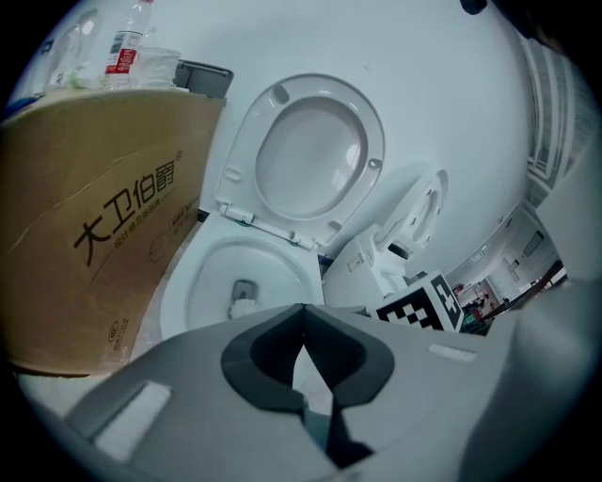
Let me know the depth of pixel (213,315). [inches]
12.3 in
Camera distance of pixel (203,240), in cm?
28.5 cm
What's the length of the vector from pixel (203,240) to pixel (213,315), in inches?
8.0 in
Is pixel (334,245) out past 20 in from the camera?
yes
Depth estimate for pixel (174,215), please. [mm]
424 mm
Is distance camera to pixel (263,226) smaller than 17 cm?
no
